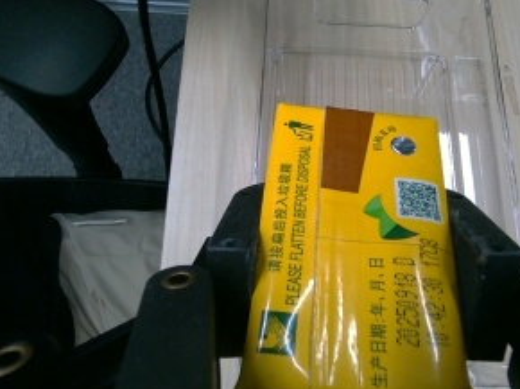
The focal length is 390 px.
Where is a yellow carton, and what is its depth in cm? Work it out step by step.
Pixel: (354, 330)
Edges: (261, 249), (451, 257)
Apparent size = √((451 - 261)² + (257 - 249)²) = 190 px
Real size ≈ 3.8 cm
Distance = focal length × real size / apparent size = 390 × 3.8 / 190 = 7.8 cm
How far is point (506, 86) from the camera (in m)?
0.345
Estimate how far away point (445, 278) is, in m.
0.077
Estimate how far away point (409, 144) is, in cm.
9.0
